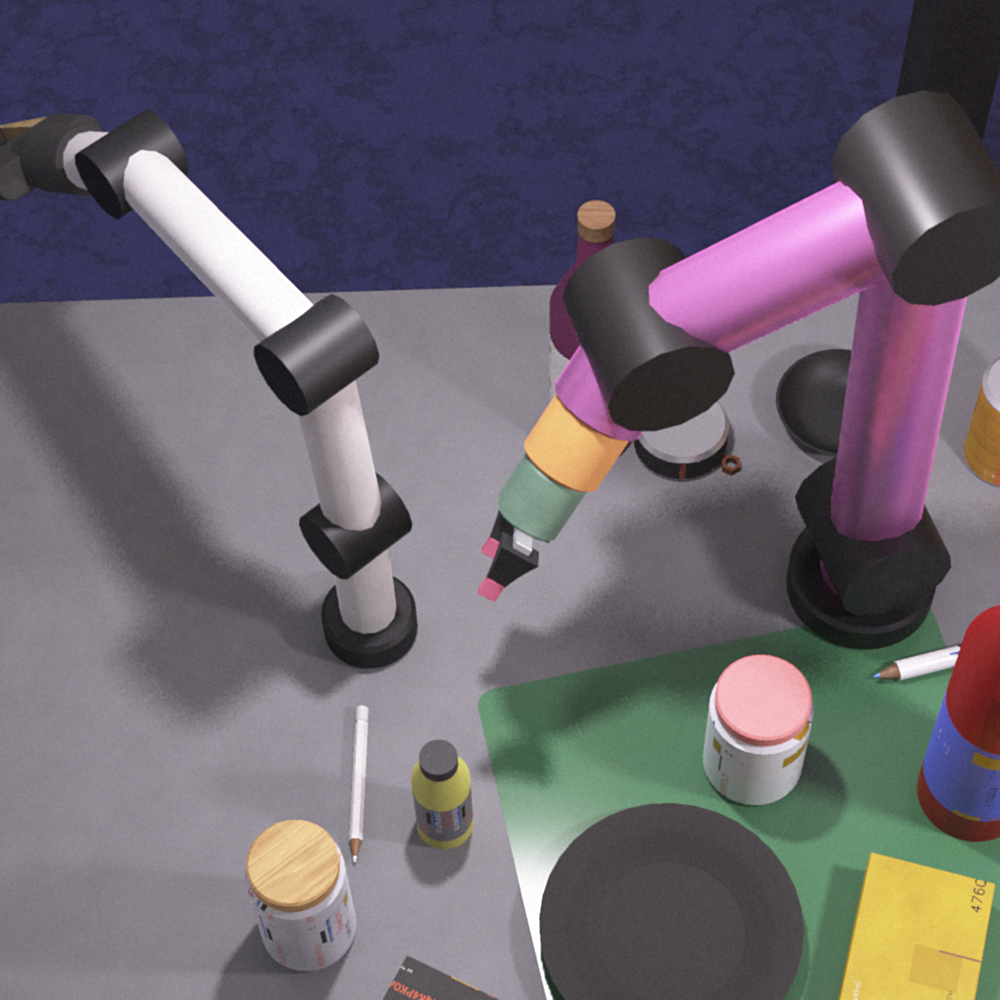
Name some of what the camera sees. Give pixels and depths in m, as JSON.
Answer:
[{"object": "plate", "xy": [670, 910], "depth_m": 1.685}, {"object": "nut", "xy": [731, 460], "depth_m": 1.920}]

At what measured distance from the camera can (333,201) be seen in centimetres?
312.2

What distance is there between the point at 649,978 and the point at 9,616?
639 millimetres

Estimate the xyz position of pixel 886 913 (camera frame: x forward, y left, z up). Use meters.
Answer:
(1.644, -0.299, -0.320)

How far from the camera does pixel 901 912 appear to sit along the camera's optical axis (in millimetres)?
1644

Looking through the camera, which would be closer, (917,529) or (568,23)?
(917,529)

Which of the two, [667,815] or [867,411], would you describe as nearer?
[867,411]

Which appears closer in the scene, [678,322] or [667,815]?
[678,322]

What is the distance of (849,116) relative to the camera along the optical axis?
3.191 m

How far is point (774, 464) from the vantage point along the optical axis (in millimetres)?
1921

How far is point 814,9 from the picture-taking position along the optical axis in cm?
331.6

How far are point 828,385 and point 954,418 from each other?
0.388 feet

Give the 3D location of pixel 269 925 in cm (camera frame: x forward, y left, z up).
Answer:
(159.9, 17.4, -32.0)

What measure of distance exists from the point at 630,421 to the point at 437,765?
1.018 ft

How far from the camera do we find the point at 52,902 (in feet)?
5.594

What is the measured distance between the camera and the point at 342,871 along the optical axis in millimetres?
1592

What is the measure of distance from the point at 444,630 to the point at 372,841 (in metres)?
0.204

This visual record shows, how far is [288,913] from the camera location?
5.162 ft
